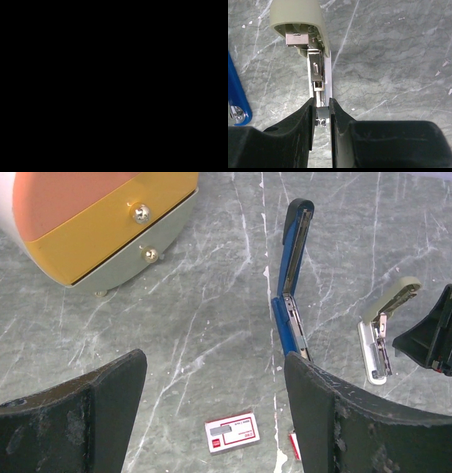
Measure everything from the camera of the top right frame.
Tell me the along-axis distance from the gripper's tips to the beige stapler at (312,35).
Still 0.6 cm.
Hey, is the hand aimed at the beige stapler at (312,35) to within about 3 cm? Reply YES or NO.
NO
